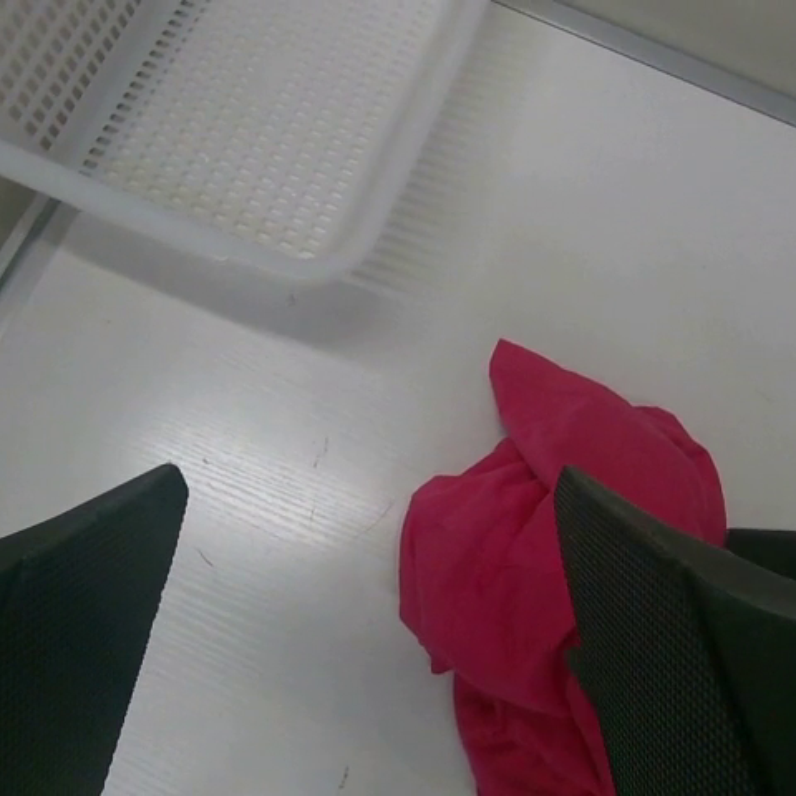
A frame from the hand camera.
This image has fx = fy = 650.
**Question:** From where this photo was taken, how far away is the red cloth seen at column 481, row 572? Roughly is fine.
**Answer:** 34 centimeters.

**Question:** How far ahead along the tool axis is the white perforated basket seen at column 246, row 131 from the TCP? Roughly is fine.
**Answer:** 35 centimeters.

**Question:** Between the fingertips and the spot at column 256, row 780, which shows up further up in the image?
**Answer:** The fingertips.

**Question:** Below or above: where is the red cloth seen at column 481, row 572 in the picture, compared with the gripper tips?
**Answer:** Below.

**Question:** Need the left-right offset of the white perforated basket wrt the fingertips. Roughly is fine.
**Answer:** Left: 10 centimeters.

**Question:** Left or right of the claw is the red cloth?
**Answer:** Right.

